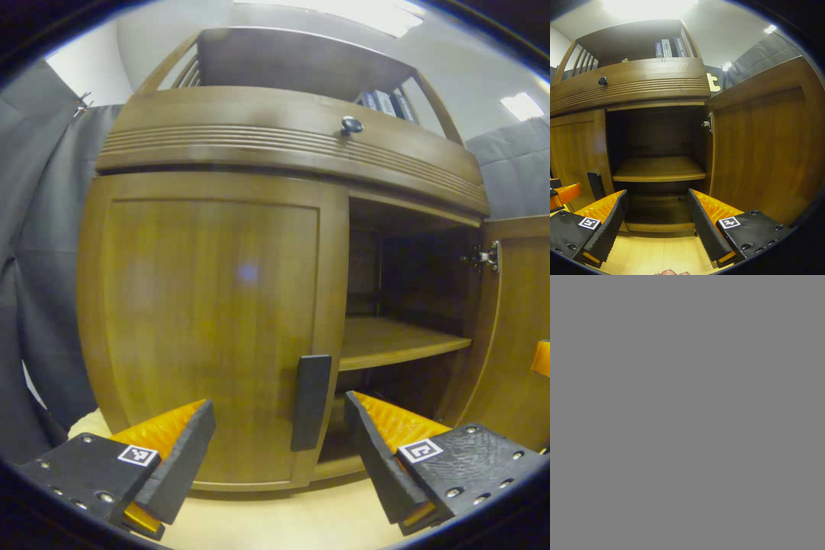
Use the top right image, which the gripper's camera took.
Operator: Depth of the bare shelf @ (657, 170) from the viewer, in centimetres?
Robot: The depth is 37.8cm.
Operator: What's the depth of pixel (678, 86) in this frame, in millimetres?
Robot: The depth is 287mm.
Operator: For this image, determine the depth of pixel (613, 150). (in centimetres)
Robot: That's 32.4cm.
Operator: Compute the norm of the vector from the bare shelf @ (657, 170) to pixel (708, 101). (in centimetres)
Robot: Roughly 28.3cm.
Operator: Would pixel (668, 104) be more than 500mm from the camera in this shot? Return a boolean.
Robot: false
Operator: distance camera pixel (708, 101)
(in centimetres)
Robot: 28.9cm from the camera.
